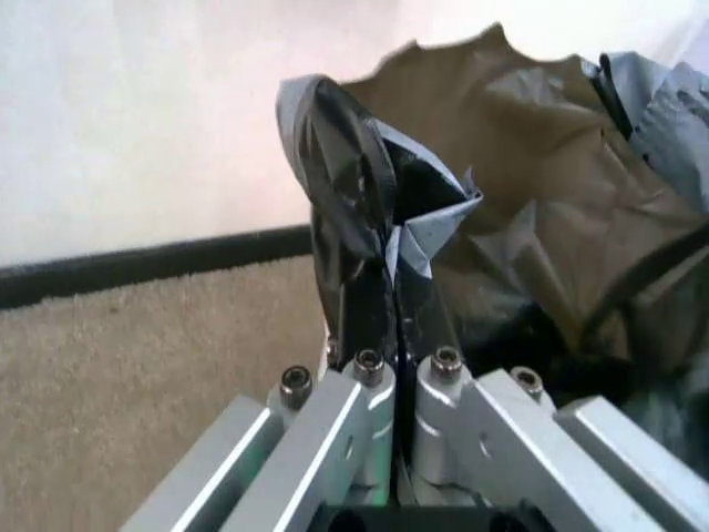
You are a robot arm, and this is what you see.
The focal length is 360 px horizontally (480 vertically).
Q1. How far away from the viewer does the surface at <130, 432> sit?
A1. The camera is 43.1 cm from the surface at <130, 432>.

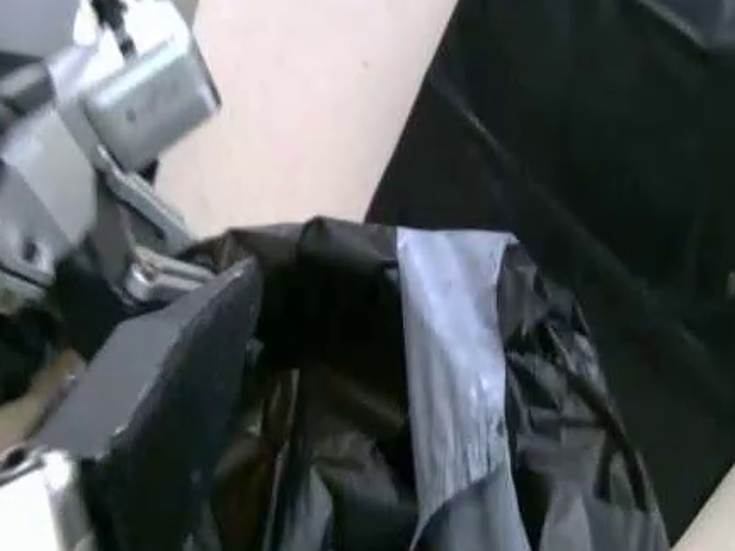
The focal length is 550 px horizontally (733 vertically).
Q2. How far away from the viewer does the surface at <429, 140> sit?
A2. The camera is 46.1 cm from the surface at <429, 140>.

